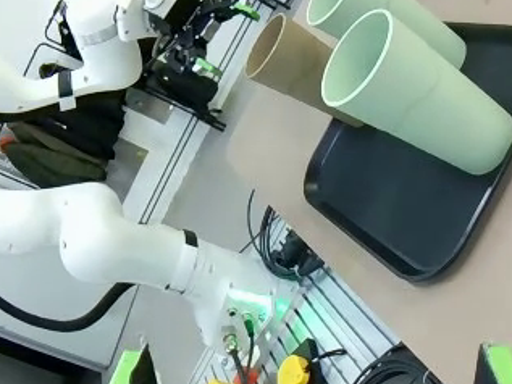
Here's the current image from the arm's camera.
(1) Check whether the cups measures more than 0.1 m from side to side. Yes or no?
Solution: no
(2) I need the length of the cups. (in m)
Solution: about 0.172 m
